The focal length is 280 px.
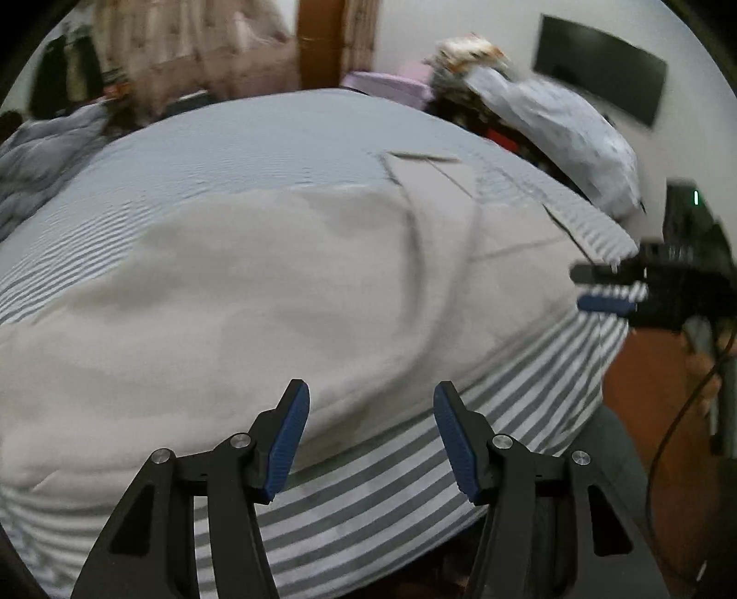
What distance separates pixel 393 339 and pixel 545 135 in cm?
162.5

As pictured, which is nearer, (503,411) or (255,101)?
(503,411)

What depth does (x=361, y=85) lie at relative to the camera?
2140 millimetres

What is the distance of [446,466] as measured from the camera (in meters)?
0.17

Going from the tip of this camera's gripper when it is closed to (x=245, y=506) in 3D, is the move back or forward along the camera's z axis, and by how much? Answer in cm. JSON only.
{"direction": "back", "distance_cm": 8.1}

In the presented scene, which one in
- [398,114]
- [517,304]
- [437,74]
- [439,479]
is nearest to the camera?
[439,479]

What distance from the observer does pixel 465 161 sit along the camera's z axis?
1.638 ft

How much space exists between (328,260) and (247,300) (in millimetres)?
80

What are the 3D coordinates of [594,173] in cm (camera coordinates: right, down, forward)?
(114.4, -69.6, 97.1)

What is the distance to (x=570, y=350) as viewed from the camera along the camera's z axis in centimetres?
23.4

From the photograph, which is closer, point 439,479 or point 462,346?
point 439,479

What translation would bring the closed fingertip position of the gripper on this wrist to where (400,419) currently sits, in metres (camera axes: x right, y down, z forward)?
(0.020, 0.037, 0.046)

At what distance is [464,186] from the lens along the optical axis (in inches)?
16.11

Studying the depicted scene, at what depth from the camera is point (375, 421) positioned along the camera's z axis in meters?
0.17

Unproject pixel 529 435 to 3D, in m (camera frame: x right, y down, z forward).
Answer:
(0.128, 0.099, 0.184)

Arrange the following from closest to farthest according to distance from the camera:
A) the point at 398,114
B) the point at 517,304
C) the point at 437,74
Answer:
the point at 517,304 → the point at 398,114 → the point at 437,74

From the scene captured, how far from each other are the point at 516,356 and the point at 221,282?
258 mm

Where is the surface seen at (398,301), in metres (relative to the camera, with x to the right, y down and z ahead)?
(0.024, -0.007, 0.232)

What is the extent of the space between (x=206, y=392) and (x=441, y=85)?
2287 mm

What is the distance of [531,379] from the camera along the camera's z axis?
8.37 inches

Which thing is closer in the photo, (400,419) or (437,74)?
(400,419)

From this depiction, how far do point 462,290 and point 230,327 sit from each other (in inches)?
7.85

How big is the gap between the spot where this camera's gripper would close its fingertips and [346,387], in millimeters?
55

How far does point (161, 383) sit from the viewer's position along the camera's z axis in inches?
6.18

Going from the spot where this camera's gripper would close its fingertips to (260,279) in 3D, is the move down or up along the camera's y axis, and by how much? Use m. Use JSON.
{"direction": "up", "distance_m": 0.060}

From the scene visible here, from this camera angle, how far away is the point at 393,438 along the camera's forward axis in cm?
17.4

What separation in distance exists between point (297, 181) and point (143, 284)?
0.25 m
